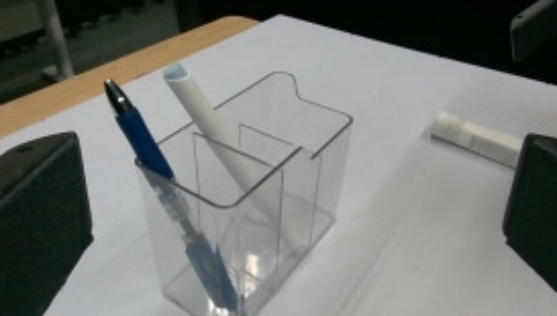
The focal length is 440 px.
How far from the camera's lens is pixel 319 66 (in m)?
0.55

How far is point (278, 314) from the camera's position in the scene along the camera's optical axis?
10.41 inches

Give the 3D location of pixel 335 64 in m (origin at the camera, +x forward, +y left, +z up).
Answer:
(0.552, -0.070, 0.115)

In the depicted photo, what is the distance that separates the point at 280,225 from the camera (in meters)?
0.24

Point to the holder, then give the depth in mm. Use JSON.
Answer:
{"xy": [249, 200], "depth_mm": 199}

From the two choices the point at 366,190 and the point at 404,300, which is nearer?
the point at 404,300

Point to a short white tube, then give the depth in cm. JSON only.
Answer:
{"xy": [474, 139], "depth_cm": 39.9}

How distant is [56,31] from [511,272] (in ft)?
6.19

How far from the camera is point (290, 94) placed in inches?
11.82

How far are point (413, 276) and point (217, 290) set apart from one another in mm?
136

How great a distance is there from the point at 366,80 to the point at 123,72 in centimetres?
30.3

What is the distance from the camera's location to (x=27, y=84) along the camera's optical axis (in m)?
1.95

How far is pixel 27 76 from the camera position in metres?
2.01

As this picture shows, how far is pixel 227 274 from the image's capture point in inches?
8.61

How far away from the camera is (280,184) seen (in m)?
0.22

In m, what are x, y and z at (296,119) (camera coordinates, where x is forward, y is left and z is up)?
(0.304, -0.012, 0.026)

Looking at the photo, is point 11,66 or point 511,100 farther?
point 11,66

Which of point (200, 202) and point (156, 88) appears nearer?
point (200, 202)
